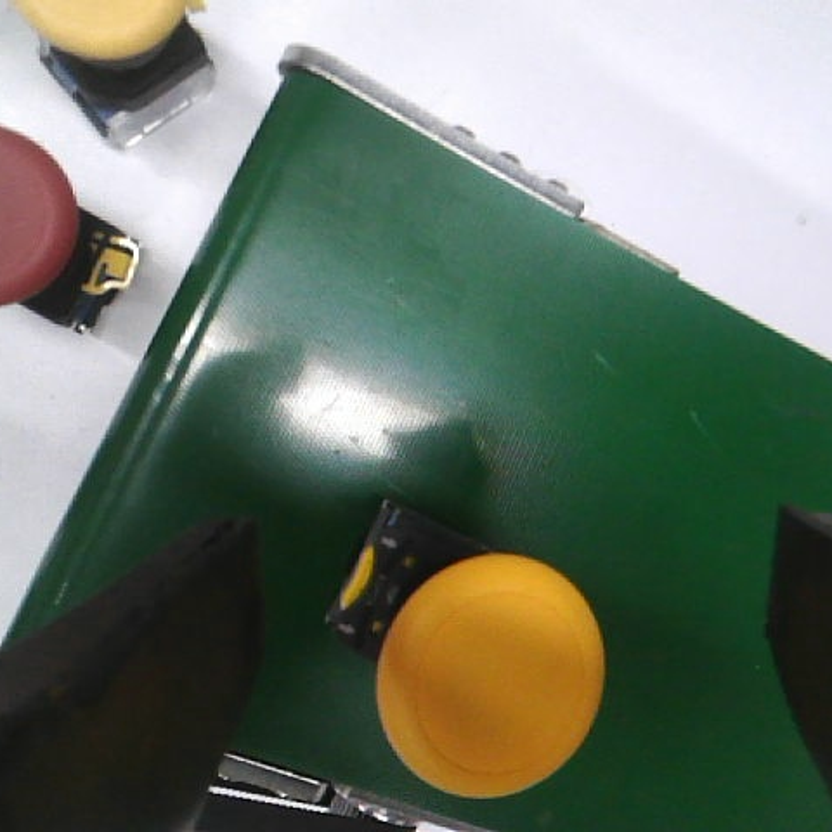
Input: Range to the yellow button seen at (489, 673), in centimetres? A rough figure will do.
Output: 15 cm.
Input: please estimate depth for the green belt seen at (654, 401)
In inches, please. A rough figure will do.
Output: 9 in.
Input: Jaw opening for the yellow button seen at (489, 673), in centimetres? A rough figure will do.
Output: 4 cm.
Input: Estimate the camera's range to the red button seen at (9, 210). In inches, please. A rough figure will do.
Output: 7 in.
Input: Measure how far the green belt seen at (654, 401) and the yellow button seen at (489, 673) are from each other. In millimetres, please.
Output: 100 mm.
